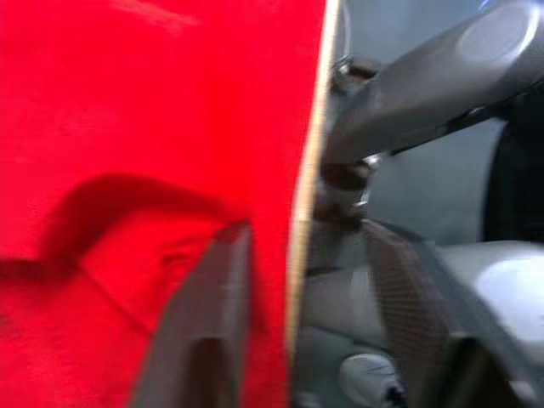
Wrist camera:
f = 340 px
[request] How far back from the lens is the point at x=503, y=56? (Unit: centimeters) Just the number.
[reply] 27.1
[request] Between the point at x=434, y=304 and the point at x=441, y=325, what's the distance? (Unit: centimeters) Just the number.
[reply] 0.4
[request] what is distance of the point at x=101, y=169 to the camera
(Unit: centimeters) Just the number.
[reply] 9.4
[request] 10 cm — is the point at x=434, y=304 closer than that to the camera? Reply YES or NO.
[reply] YES
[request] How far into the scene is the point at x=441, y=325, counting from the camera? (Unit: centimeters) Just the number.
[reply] 6.0
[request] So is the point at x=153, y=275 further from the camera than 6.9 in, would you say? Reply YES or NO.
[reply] NO
